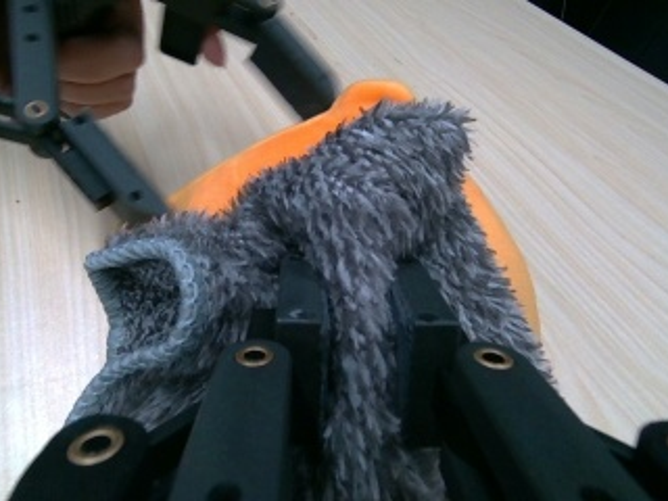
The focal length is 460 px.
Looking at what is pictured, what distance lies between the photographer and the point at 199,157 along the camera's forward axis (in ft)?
0.928

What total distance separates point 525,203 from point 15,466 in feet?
0.995

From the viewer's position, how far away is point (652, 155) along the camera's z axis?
0.373 meters

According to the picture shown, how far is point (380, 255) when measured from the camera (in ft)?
0.282

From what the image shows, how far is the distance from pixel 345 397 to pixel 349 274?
0.069ft

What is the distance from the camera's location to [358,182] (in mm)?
87

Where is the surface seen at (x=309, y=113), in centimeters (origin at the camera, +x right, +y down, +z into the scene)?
(-1.0, -5.5, 18.2)

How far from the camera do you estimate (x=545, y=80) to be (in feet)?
1.414

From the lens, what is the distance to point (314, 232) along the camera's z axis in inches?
3.32

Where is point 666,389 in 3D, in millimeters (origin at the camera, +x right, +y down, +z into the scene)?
(160, 67, 229)

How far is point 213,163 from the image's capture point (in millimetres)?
281

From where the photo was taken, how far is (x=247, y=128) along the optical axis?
0.310 metres

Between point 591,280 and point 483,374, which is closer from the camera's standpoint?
point 483,374

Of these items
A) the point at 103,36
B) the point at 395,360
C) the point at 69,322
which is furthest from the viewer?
the point at 69,322

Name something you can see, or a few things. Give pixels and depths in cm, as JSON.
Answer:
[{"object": "grey fuzzy sock", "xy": [362, 178], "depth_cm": 8.8}]

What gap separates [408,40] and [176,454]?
1.489 feet

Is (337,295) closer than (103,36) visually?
Yes
